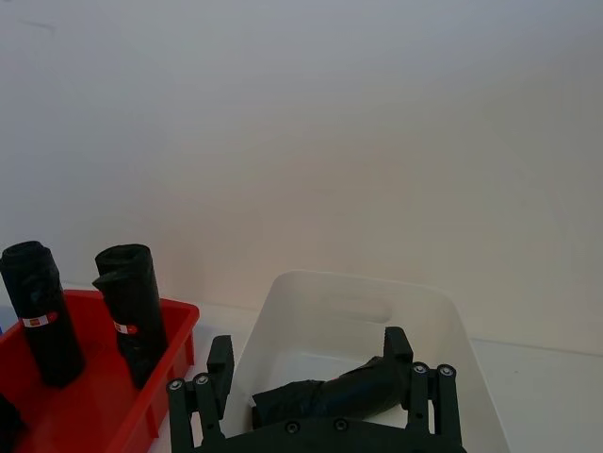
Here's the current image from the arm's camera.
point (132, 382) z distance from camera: 396 mm.
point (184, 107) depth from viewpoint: 424 mm.
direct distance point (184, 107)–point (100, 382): 321 mm.
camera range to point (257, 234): 481 mm.
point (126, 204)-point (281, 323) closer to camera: Point (281, 323).
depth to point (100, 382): 404 mm.
